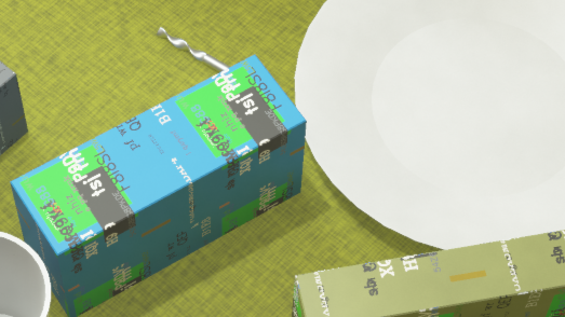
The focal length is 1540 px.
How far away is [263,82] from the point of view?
0.98 metres

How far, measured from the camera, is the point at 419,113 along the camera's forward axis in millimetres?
1078

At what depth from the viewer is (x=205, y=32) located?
3.651 feet

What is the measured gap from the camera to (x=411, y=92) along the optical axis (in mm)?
1087

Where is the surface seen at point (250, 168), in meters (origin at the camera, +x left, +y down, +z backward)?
(0.021, 0.006, -0.973)

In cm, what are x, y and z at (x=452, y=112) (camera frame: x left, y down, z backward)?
(-11.9, -3.2, -107.9)

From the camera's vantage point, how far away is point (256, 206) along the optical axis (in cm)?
102.2

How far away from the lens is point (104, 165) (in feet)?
3.10

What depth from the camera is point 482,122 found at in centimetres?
107.6

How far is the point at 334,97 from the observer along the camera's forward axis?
3.517 feet

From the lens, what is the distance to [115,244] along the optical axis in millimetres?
945

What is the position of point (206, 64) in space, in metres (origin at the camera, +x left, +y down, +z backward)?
(0.054, -0.067, -1.093)
